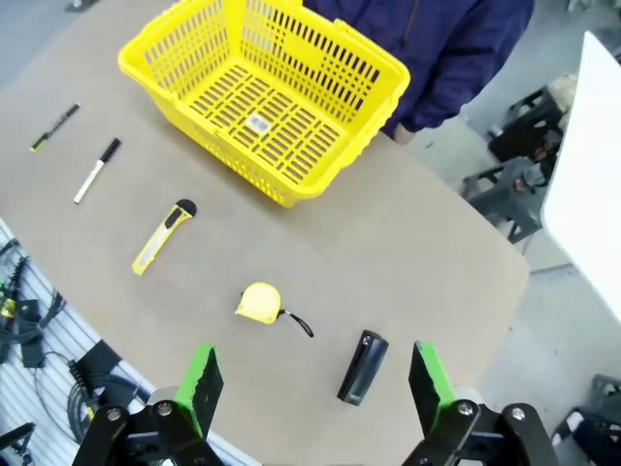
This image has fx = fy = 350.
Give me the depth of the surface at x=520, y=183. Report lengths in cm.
126
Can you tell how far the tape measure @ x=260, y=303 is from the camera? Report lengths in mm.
518
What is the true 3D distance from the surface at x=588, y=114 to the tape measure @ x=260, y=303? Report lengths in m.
1.12
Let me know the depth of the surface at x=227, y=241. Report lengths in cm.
55
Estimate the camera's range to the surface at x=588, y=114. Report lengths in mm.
809
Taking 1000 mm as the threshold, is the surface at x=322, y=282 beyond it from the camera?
no
